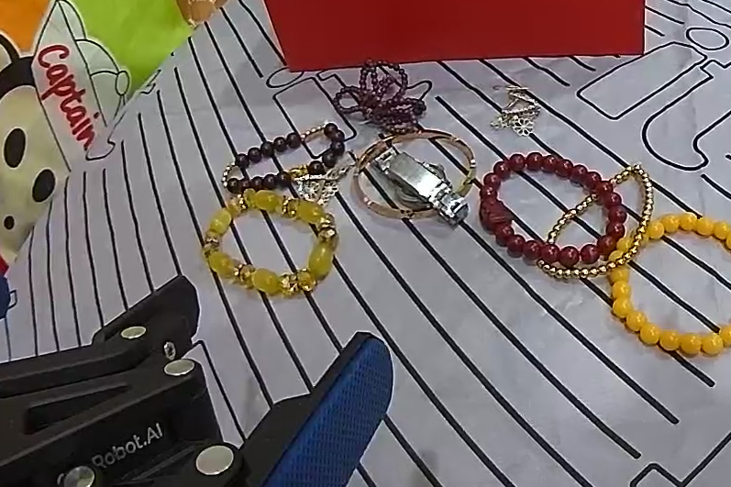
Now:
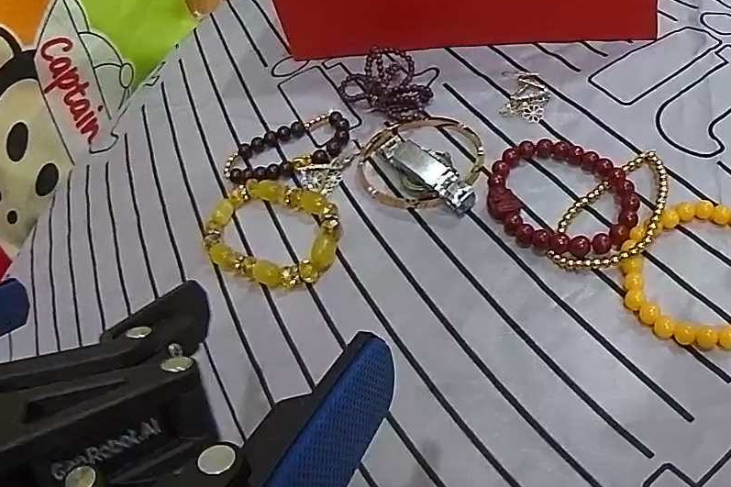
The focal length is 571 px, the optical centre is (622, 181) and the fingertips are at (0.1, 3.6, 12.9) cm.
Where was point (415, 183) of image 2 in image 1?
[409, 194]
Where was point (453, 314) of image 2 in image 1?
[447, 320]
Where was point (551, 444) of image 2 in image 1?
[542, 445]
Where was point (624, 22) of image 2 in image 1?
[612, 37]
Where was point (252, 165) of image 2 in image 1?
[249, 175]
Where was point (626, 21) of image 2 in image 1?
[614, 36]
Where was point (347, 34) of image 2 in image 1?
[341, 46]
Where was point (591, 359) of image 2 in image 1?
[579, 364]
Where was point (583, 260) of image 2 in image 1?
[572, 269]
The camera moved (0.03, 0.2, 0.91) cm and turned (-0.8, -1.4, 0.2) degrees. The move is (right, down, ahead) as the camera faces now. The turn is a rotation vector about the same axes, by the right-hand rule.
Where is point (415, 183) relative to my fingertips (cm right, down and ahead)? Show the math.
Match in image 1: (409, 194)
Lens distortion: too large to triangulate
Depth by eye ~ 23.3 cm
Right of the camera ~ -8.9 cm
Down from the camera ~ 0.1 cm
Offset = (right, down, depth) - fingertips = (-8.9, 0.1, 23.3) - (0.1, 3.6, 12.9) = (-9.0, -3.5, 10.4) cm
Would closing now pinch that exact spot? no
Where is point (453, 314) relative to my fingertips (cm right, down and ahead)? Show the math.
Match in image 1: (447, 320)
Lens distortion: too large to triangulate
Depth by eye ~ 19.7 cm
Right of the camera ~ -6.1 cm
Down from the camera ~ 4.8 cm
Offset = (right, down, depth) - fingertips = (-6.1, 4.8, 19.7) - (0.1, 3.6, 12.9) = (-6.2, 1.2, 6.8) cm
Would closing now pinch that exact spot? no
